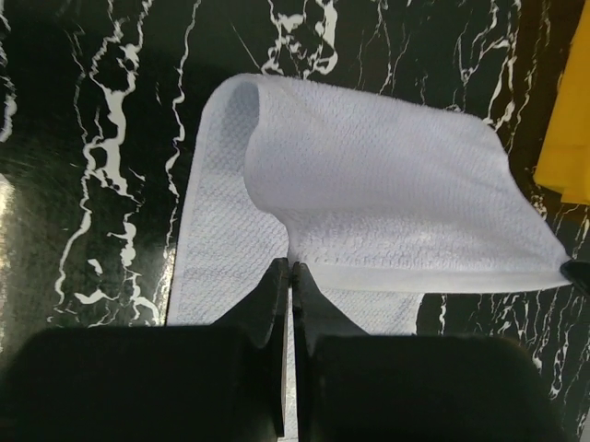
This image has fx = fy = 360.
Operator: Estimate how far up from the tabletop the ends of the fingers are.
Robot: 120 mm
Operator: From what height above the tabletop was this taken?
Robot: 250 mm
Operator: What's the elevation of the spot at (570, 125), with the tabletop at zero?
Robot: 28 mm
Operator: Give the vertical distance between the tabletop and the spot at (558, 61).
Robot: 0 mm
